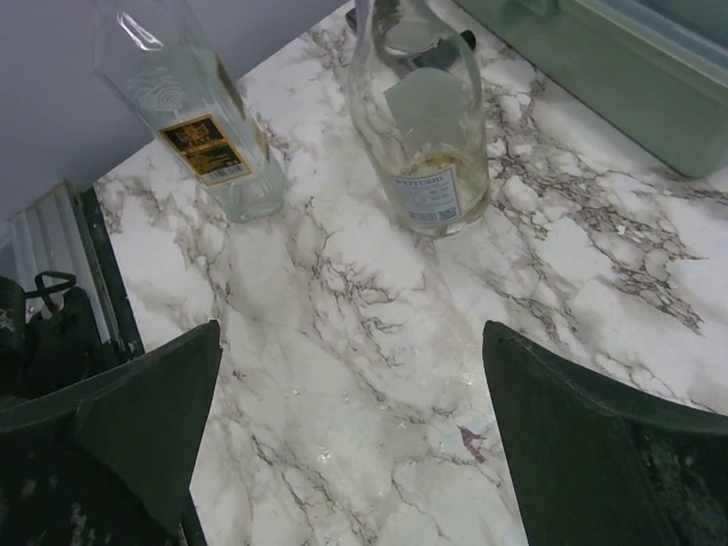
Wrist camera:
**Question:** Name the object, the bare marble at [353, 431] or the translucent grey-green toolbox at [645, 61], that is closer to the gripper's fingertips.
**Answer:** The bare marble.

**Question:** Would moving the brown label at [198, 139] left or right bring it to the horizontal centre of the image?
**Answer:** Right.

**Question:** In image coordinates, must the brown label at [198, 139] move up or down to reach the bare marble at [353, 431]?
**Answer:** Down.

